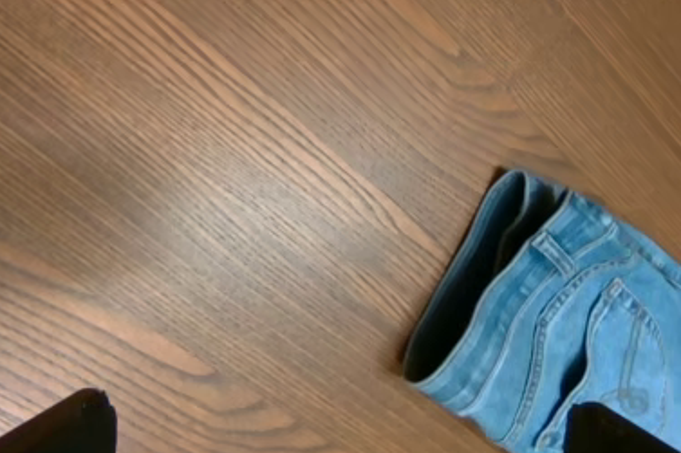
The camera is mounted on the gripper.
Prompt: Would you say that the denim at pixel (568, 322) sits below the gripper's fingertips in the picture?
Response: No.

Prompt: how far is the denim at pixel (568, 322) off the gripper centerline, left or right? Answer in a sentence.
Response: To line the gripper up with the denim at pixel (568, 322), it needs to move 182 millimetres to the right.

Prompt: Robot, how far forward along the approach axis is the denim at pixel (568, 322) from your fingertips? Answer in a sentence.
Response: The fingertips would come level with the denim at pixel (568, 322) after a forward move of 318 millimetres.

